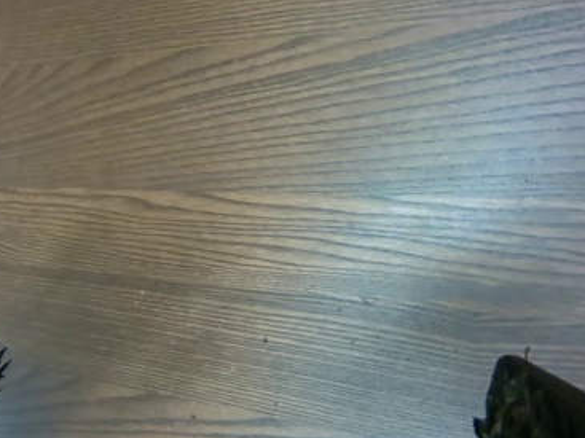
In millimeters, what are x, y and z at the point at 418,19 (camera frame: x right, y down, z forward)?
(87, -138, 360)

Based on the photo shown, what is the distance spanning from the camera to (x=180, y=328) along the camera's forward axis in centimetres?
41.1

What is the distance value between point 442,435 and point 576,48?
0.26 m

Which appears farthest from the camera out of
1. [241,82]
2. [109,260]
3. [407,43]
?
[109,260]

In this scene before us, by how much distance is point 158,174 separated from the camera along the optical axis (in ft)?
1.38

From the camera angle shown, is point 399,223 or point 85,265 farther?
point 85,265

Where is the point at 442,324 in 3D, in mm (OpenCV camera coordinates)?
(96, 68, 350)

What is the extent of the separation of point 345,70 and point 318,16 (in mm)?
49

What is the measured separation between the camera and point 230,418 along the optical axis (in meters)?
0.40

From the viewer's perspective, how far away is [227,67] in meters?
0.41

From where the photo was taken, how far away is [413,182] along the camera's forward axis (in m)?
0.36

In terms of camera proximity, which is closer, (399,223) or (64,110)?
(399,223)

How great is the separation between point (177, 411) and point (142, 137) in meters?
0.23

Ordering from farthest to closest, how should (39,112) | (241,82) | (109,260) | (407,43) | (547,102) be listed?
(39,112), (109,260), (241,82), (407,43), (547,102)

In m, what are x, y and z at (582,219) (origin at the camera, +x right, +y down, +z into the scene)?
(0.173, -0.001, 0.327)

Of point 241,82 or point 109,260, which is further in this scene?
point 109,260

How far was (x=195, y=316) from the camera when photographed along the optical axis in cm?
40.7

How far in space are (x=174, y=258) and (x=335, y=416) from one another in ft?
0.55

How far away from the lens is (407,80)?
36.1 centimetres

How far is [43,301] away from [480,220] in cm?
37.1

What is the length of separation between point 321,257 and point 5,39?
1.269 feet

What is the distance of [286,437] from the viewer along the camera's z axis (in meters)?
0.38

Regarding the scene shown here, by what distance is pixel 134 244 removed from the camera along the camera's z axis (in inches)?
16.80
